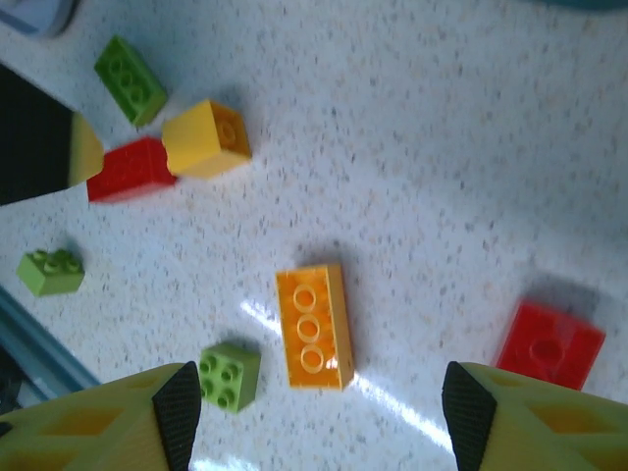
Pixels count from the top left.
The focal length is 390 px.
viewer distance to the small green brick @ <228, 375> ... 22.6 centimeters
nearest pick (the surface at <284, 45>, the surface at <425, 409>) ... The surface at <425, 409>
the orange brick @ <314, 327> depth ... 20.1 centimeters
